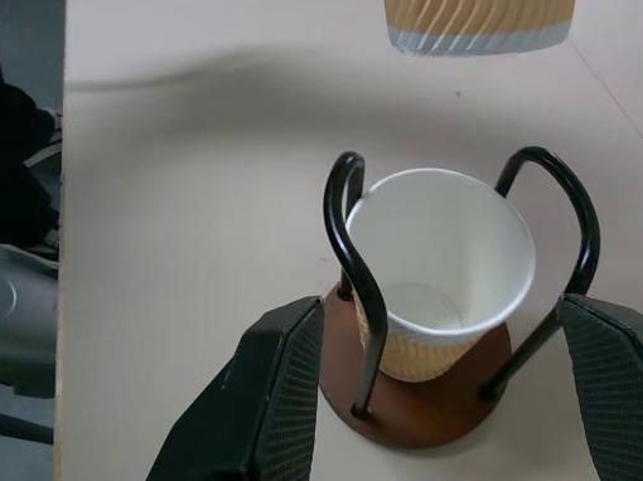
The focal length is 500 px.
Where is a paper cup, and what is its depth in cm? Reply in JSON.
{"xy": [459, 6], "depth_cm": 13.5}
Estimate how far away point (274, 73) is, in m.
0.356
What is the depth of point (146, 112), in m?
0.322
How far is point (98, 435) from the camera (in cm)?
22.3
